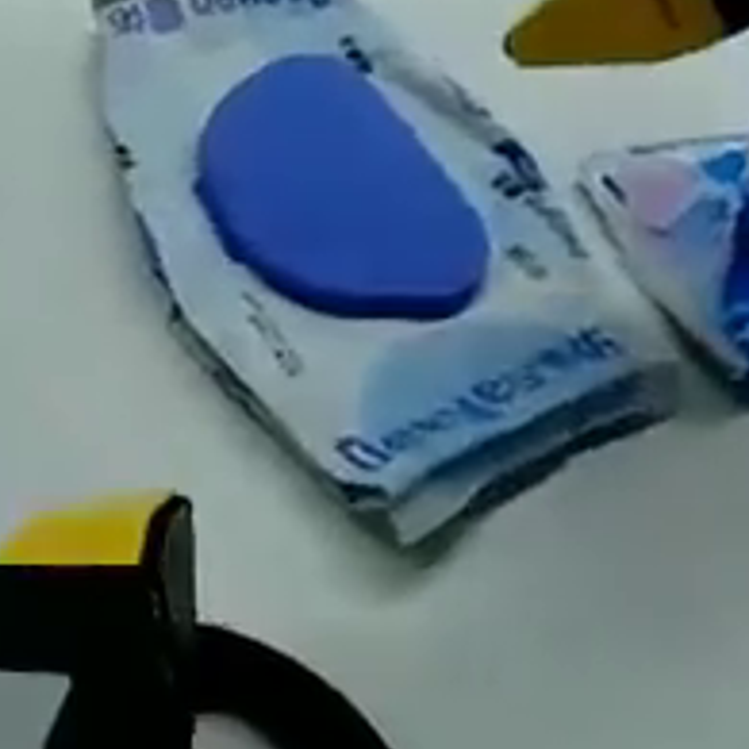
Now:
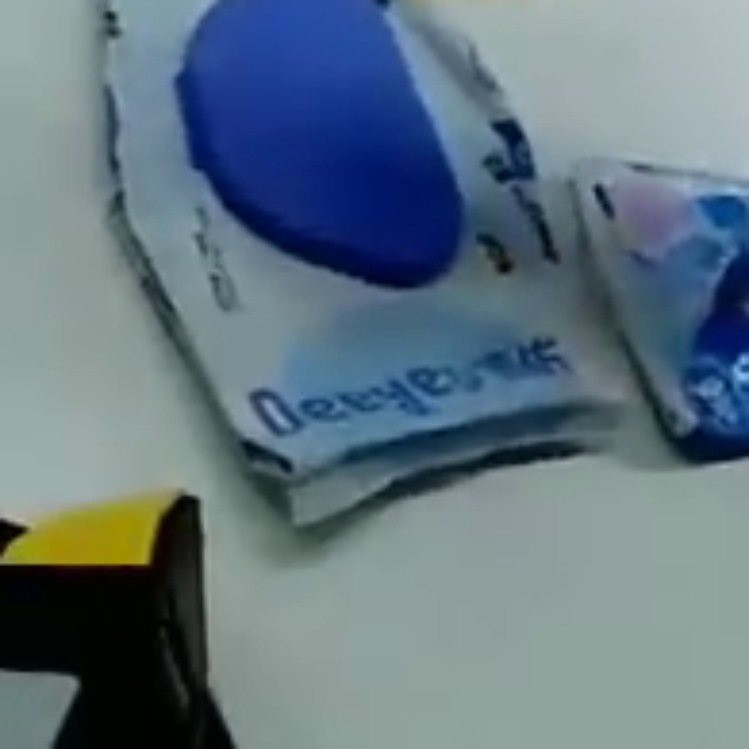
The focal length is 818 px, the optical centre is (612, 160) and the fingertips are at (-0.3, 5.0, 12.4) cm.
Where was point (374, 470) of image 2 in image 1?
[462, 481]
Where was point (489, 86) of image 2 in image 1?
[480, 114]
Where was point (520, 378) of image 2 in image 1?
[576, 367]
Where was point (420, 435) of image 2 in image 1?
[495, 440]
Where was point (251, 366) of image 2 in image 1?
[330, 419]
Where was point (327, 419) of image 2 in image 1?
[408, 447]
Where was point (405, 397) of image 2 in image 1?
[473, 410]
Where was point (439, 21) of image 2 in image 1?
[419, 69]
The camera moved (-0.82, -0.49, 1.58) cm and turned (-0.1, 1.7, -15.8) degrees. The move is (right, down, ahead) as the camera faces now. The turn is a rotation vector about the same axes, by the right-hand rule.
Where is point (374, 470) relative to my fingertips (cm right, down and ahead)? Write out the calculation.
Same point in image 1: (462, 481)
Lens distortion: too large to triangulate
Estimated depth ≈ 15.6 cm
Right of the camera ≈ -5.0 cm
Down from the camera ≈ 6.5 cm
From the fingertips = (right, down, depth) - fingertips = (-5.0, 6.5, 15.6) - (-0.3, 5.0, 12.4) = (-4.7, 1.5, 3.2) cm
Between the fingers? no
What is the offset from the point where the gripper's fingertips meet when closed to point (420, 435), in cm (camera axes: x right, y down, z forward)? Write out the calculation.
Same point in image 1: (495, 440)
Lens distortion: too large to triangulate
Estimated depth ≈ 16.6 cm
Right of the camera ≈ -4.2 cm
Down from the camera ≈ 6.0 cm
From the fingertips = (right, down, depth) - fingertips = (-4.2, 6.0, 16.6) - (-0.3, 5.0, 12.4) = (-3.9, 1.0, 4.2) cm
Between the fingers? no
